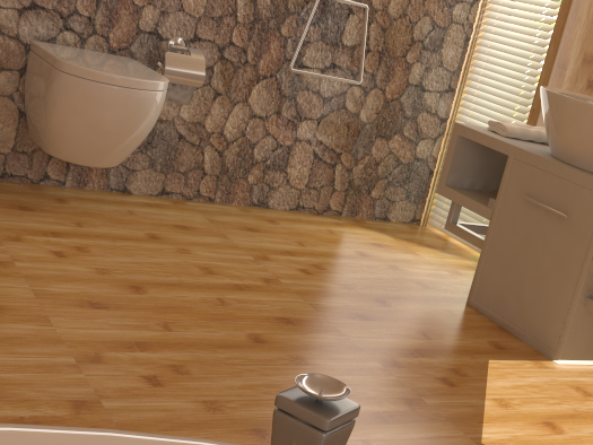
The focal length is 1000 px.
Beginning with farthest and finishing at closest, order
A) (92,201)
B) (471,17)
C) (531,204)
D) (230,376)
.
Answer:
(471,17)
(92,201)
(531,204)
(230,376)

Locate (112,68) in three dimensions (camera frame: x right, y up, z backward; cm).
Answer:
(-59, 49, -323)

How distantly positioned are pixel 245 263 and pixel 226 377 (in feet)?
3.15

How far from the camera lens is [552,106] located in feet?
10.2

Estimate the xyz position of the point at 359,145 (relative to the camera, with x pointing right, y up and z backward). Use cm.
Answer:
(27, 32, -418)

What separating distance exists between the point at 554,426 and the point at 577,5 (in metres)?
1.88

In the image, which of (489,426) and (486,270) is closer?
(489,426)

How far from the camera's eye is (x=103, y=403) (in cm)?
209

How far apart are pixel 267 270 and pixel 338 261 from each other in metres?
0.39

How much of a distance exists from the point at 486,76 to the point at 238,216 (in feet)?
4.02

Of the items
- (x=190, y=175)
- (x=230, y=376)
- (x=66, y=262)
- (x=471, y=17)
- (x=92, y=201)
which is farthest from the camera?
(x=471, y=17)

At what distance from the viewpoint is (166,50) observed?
145 inches

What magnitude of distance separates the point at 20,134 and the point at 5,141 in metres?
0.06

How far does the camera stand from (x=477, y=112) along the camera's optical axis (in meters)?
4.22

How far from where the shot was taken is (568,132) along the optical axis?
3071mm

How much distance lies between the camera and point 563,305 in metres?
3.02

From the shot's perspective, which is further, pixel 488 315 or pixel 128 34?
pixel 128 34

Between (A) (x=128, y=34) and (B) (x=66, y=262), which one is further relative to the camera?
(A) (x=128, y=34)

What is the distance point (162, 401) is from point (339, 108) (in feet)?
7.06

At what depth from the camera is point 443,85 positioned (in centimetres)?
428

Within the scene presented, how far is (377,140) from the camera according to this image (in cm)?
421

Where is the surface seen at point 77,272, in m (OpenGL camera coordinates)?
(-0.61, -0.14, -2.83)

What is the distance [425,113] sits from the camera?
4279mm
